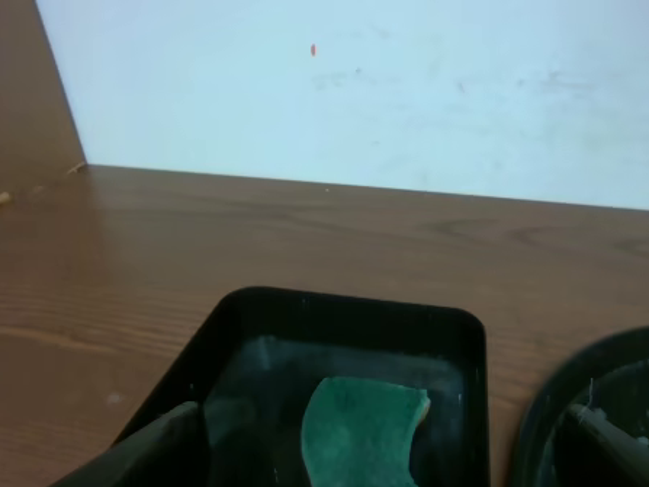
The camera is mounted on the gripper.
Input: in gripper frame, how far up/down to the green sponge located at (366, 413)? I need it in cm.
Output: The TCP, moving up or down in gripper coordinates to center on the green sponge located at (366, 413), needs to go 12.1 cm down.
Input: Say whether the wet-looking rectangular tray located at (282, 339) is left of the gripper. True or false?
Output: true
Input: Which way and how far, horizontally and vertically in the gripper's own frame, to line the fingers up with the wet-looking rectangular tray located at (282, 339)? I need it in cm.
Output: Aligning the claw with the wet-looking rectangular tray located at (282, 339) in the gripper frame takes 7.8 cm to the left and 14.0 cm down.
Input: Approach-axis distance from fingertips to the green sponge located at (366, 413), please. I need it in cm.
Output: Estimated 13.1 cm.
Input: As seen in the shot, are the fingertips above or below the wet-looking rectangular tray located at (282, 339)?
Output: The fingertips appear below the wet-looking rectangular tray located at (282, 339) in the shot.
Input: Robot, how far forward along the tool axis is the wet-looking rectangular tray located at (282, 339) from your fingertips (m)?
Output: The wet-looking rectangular tray located at (282, 339) is 0.228 m ahead.
